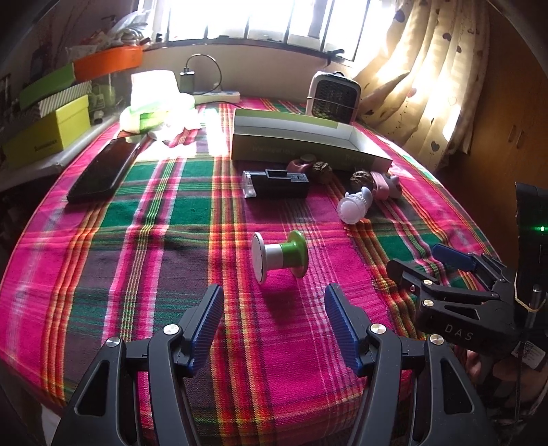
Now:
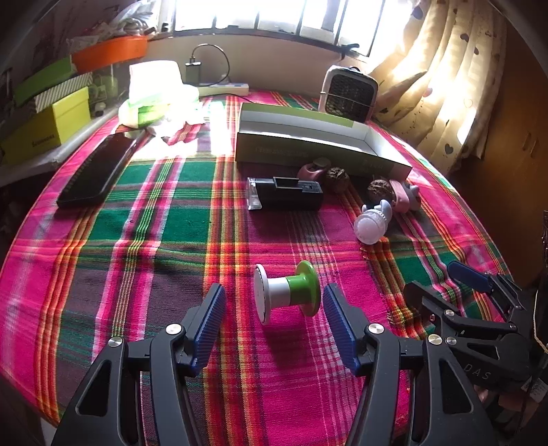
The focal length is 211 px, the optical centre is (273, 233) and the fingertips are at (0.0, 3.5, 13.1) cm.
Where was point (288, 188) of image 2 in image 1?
[279, 178]
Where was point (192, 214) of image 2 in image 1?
[196, 203]
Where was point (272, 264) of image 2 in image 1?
[266, 239]
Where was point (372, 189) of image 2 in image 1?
[354, 179]
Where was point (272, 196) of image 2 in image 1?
[264, 185]
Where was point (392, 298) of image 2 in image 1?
[375, 268]
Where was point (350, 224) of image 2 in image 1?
[335, 209]
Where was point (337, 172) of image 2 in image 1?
[322, 165]
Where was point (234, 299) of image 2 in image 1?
[235, 267]
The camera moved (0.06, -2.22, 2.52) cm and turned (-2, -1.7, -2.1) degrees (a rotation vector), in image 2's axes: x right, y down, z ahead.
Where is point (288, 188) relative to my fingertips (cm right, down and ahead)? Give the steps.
Same point in image 1: (279, 178)
Lens distortion: small
Corrected for the turn = (279, 178) rotated by (2, 1.7, 2.1) degrees = (288, 170)
Shift in y = 170 − 188 = -18 px
Pixels from centre = 170 − 233 = -63 px
Depth = (focal length × move down − pixels from centre × move ahead) ÷ shift = (211 × (-2.22) − (-63) × 2.52) ÷ (-18) = (-468.42 − (-158.76)) ÷ (-18) = -309.66 ÷ (-18) = 17.2 cm
Right of the camera = (x − centre x) × depth ÷ focal length = (288 − 273) × 17.2 ÷ 211 = 1.2 cm
Down from the camera = (y − centre y) × depth ÷ focal length = (188 − 233) × 17.2 ÷ 211 = -3.7 cm
Offset = (right, down, depth) − fingertips = (1.2, -3.7, 17.2) − (0.0, 3.5, 13.1) = (1.2, -7.2, 4.1) cm
If I closed now, would that point be between the fingertips? no
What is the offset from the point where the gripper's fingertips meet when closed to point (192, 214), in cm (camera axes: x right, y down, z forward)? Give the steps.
Same point in image 1: (196, 203)
Lens distortion: small
Corrected for the turn = (196, 203) rotated by (2, 1.7, 2.1) degrees = (204, 193)
Shift in y = 193 − 214 = -21 px
Pixels from centre = 193 − 233 = -40 px
Depth = (focal length × move down − pixels from centre × move ahead) ÷ shift = (211 × (-2.22) − (-40) × 2.52) ÷ (-21) = (-468.42 − (-100.8)) ÷ (-21) = -367.62 ÷ (-21) = 17.5 cm
Right of the camera ≈ -7.1 cm
Down from the camera ≈ -1.6 cm
Offset = (right, down, depth) − fingertips = (-7.1, -1.6, 17.5) − (0.0, 3.5, 13.1) = (-7.1, -5.1, 4.4) cm
If I closed now, would that point be between the fingertips? no
